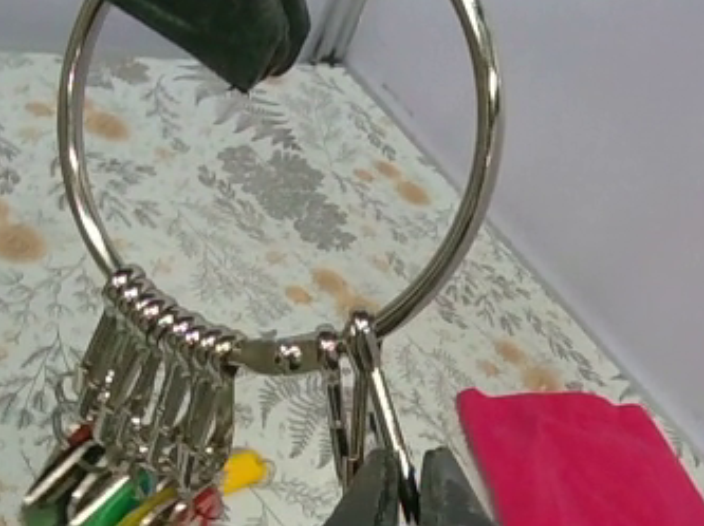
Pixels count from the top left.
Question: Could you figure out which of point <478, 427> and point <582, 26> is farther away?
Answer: Point <582, 26>.

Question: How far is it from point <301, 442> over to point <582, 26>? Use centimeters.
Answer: ~49.6 cm.

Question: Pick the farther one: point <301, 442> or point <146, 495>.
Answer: Point <301, 442>.

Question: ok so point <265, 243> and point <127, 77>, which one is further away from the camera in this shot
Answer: Point <127, 77>.

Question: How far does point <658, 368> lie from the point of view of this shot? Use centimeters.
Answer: ~77.7 cm.

